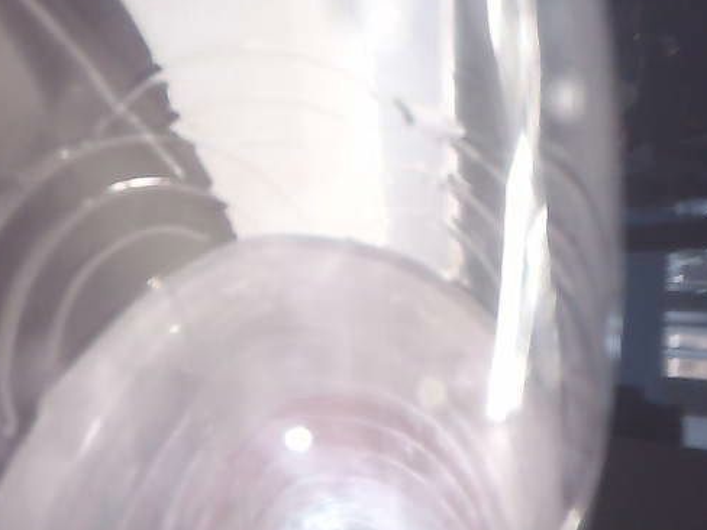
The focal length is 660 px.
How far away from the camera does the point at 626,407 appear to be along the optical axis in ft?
1.54

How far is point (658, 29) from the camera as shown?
38.1cm

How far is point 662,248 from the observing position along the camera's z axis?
0.43 m

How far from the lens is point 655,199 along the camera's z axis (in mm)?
417

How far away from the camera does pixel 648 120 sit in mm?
403

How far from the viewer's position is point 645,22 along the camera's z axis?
38.2cm

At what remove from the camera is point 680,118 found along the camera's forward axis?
394 millimetres
